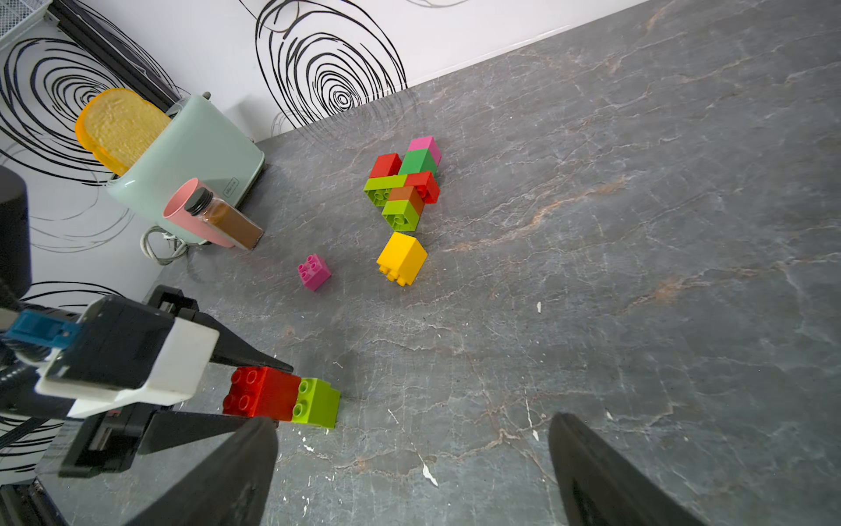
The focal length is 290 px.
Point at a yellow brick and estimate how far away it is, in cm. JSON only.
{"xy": [401, 260], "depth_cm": 29.9}
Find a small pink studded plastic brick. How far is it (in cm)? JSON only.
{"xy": [313, 271], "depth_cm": 37.2}
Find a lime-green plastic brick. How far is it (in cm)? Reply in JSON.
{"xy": [316, 406], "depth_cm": 24.3}
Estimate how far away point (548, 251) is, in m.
0.27
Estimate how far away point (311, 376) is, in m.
0.32
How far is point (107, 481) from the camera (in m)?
0.39
